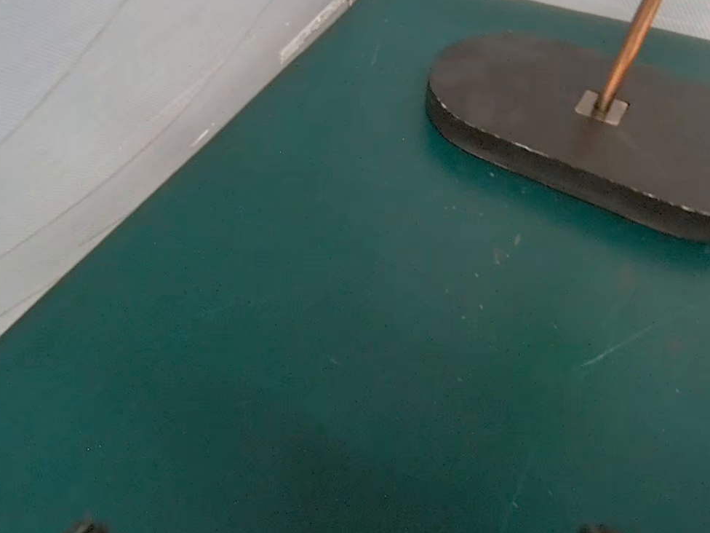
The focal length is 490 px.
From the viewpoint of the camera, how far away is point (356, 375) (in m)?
0.213

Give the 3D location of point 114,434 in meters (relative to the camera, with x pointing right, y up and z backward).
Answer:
(-0.099, -0.064, -0.196)

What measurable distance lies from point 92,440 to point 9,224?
0.128 metres

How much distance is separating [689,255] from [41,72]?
1.113 feet

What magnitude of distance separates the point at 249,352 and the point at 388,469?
78mm

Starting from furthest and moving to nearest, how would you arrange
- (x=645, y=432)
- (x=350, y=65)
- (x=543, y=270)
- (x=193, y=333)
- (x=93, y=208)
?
(x=350, y=65) > (x=93, y=208) > (x=543, y=270) > (x=193, y=333) > (x=645, y=432)

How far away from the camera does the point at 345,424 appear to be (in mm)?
200

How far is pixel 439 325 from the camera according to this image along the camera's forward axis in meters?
0.228

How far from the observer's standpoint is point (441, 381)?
0.694ft

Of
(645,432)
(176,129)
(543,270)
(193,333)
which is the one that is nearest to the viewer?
(645,432)

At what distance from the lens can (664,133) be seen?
0.287 meters

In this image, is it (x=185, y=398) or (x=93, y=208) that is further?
(x=93, y=208)

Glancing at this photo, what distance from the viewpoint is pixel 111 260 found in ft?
0.823

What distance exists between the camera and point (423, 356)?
219mm

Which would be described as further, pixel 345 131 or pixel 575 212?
pixel 345 131

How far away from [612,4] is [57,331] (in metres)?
0.457

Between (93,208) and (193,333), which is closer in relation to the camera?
(193,333)

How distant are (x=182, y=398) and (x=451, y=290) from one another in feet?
0.435

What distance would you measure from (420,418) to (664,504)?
0.093 m

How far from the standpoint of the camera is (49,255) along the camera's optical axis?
0.278 metres

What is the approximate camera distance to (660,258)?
254 millimetres

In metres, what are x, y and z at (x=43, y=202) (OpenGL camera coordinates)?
(-0.172, 0.033, -0.265)

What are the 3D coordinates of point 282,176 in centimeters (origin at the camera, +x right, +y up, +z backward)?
(-4.3, 5.0, -29.0)
